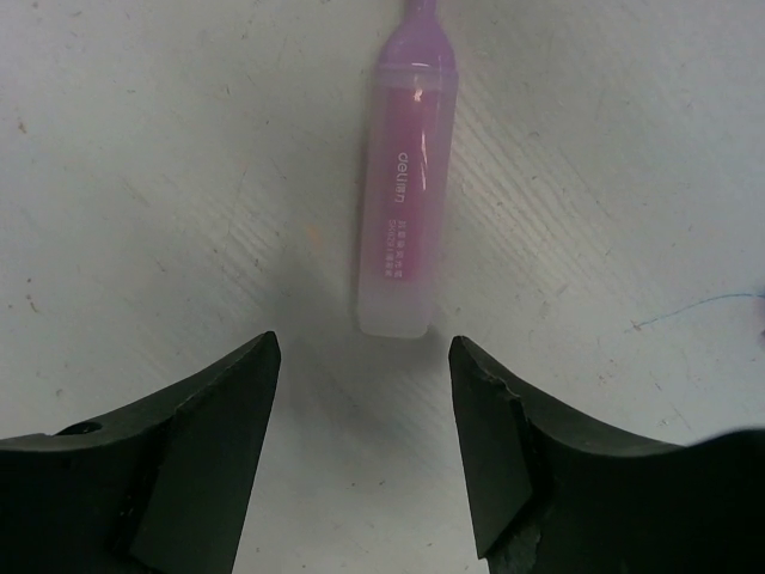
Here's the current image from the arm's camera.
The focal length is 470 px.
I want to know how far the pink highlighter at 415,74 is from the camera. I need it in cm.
about 13 centimeters

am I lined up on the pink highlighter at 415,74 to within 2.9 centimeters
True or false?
false

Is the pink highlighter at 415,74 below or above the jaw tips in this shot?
above

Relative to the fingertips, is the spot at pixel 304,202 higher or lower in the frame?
higher

